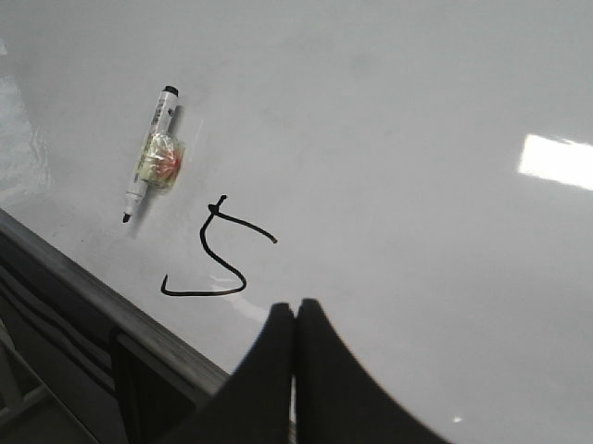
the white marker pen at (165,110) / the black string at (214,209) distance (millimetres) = 107
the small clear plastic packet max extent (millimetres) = 47
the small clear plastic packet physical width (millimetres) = 33
